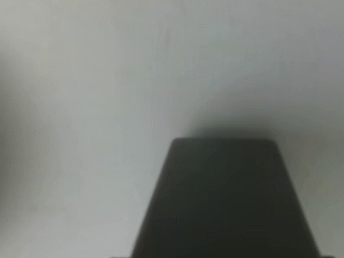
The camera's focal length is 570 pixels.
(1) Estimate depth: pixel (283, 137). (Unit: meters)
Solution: 0.182
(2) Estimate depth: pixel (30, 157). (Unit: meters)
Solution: 0.200
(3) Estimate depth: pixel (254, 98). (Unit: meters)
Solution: 0.180
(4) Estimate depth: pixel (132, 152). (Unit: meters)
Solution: 0.192
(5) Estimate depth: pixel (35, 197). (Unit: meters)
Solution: 0.203
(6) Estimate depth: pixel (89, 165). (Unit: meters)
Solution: 0.196
